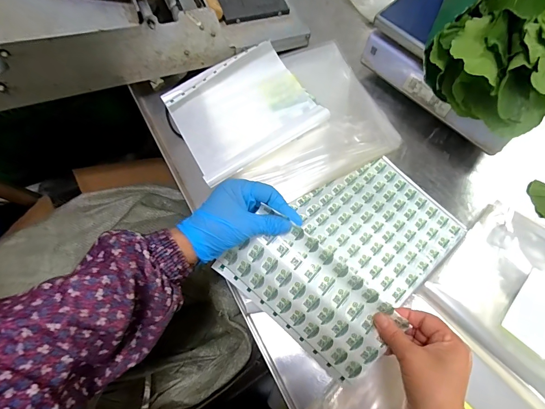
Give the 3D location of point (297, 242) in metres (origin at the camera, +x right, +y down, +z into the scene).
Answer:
(0.030, 0.044, 0.369)

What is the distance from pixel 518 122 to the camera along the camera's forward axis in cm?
38.2

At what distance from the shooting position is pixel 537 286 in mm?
403

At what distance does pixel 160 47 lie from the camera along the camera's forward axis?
531 millimetres

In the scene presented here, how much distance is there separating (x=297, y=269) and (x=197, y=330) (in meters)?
0.350

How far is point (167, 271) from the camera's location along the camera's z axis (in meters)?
0.328

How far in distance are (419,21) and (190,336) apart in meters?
0.673

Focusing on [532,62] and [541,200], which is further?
[541,200]

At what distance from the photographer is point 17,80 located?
19.81 inches

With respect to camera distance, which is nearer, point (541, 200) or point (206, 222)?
point (206, 222)

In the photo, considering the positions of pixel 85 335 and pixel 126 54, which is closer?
pixel 85 335

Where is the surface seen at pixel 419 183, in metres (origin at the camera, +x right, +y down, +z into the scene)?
(0.238, -0.034, 0.504)

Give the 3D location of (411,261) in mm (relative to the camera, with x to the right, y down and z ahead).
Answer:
(198, 81, 446)

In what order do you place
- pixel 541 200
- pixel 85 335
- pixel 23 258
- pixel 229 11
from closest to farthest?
pixel 85 335, pixel 541 200, pixel 229 11, pixel 23 258

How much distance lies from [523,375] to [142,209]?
63.0cm

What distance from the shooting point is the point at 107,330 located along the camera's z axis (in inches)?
11.96

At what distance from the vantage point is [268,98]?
1.799 ft

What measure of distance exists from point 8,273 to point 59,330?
478mm

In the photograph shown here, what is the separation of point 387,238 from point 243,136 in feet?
0.880

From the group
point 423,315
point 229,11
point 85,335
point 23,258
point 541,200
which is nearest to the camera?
point 85,335

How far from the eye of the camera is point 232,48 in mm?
583

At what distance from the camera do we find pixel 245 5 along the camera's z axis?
1.993ft

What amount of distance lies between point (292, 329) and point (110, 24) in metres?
0.482
